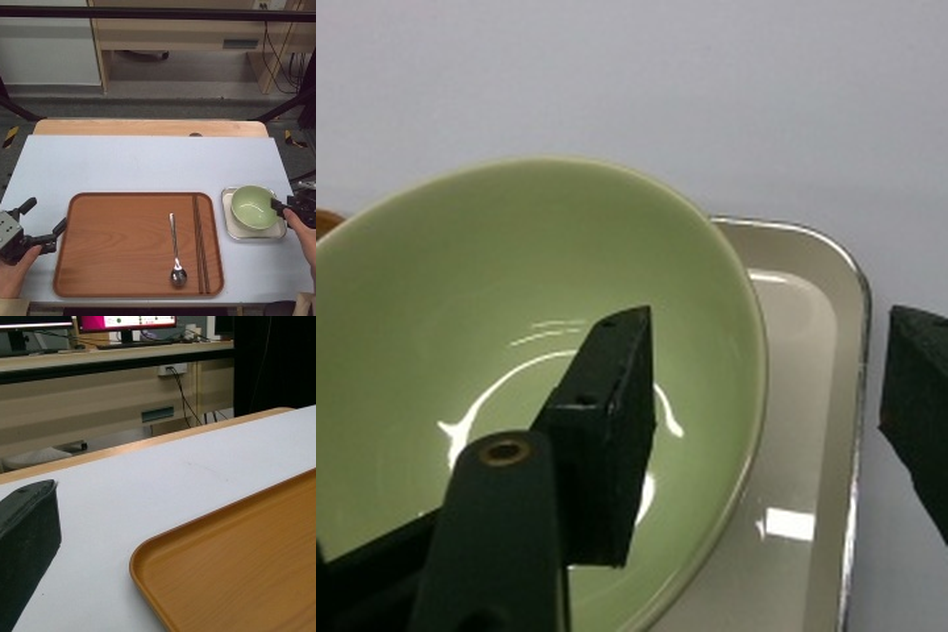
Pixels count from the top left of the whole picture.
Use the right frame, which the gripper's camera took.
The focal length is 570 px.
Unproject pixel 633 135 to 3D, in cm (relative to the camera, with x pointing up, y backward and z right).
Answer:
(7.7, -24.6, 0.1)

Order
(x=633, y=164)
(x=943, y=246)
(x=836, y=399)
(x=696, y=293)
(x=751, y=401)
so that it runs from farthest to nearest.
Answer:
(x=633, y=164) → (x=943, y=246) → (x=836, y=399) → (x=696, y=293) → (x=751, y=401)

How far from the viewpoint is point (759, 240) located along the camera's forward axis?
7.39 inches

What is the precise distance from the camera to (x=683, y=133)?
24.1 centimetres

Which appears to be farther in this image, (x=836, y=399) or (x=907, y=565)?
(x=836, y=399)

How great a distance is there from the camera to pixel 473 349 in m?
0.18

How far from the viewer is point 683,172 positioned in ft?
0.75

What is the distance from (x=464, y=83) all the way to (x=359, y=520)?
213mm

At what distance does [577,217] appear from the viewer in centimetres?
15.5

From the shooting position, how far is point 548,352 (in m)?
0.18

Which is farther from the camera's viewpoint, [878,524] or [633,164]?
[633,164]

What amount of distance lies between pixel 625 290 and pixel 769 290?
55mm

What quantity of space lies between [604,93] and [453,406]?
0.16 m

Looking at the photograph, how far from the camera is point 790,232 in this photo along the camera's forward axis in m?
0.18

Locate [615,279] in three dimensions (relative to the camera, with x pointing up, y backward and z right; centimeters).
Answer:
(1.0, -16.4, -0.4)

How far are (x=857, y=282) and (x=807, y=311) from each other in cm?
2.2

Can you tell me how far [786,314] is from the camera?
18.5cm
